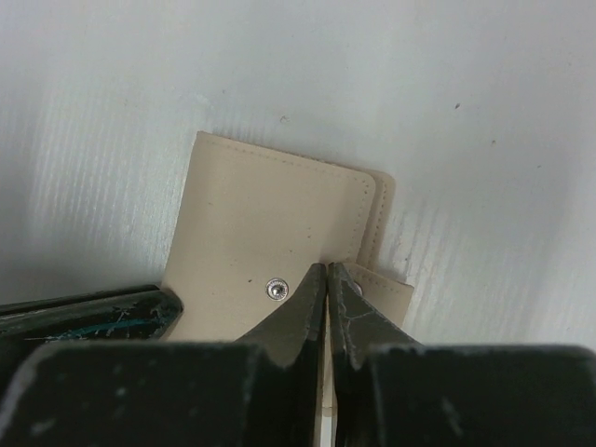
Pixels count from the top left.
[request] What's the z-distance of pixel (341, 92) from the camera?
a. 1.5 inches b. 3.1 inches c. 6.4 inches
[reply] c. 6.4 inches
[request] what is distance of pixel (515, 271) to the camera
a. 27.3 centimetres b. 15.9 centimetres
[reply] b. 15.9 centimetres
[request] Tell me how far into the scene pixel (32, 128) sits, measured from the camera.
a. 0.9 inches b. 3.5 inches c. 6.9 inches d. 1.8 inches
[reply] c. 6.9 inches
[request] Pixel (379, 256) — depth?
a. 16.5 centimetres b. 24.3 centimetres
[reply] a. 16.5 centimetres
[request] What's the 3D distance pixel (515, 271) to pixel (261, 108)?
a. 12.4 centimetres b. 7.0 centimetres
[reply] a. 12.4 centimetres
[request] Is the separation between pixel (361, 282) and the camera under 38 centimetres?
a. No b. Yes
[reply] b. Yes
